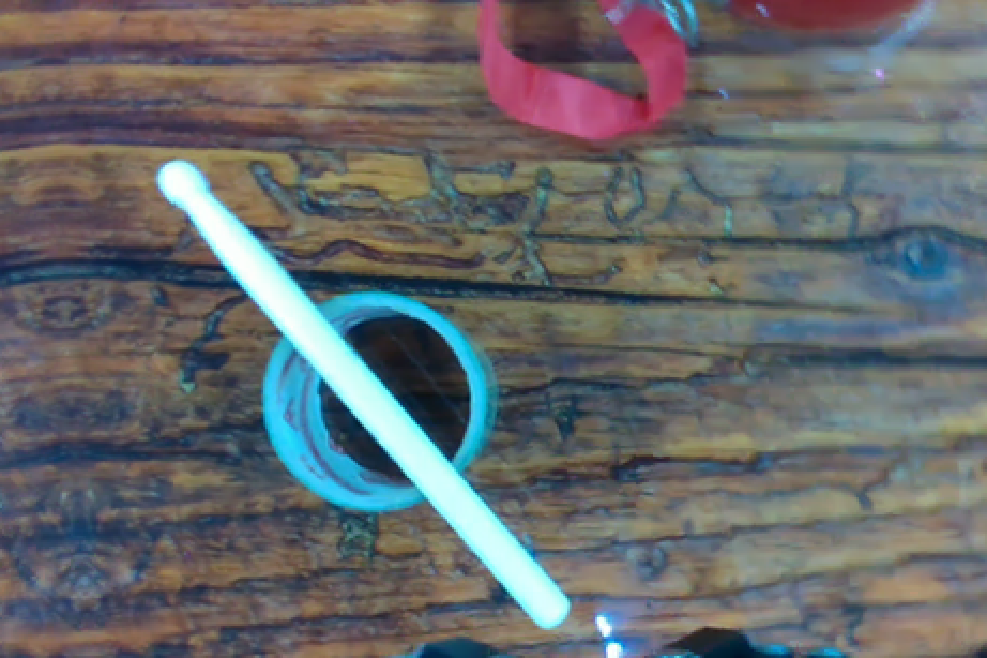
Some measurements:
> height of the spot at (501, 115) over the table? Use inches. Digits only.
0.0
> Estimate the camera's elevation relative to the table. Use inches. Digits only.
17.0
